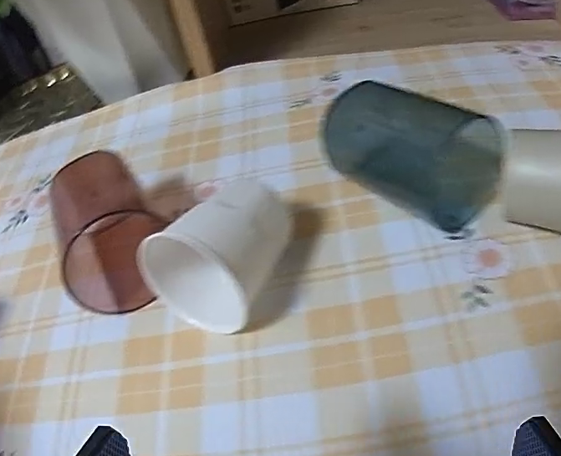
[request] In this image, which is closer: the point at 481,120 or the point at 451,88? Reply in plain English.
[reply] Going with the point at 481,120.
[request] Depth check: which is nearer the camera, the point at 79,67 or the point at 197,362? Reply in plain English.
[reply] Should be the point at 197,362.
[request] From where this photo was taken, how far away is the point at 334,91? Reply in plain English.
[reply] The point at 334,91 sits about 43.5 cm away.
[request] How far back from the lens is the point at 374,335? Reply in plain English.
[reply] Roughly 25.1 cm.
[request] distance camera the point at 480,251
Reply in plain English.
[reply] About 27.6 cm from the camera.
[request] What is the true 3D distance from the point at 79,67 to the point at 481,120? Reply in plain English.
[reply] The distance is about 42.1 cm.
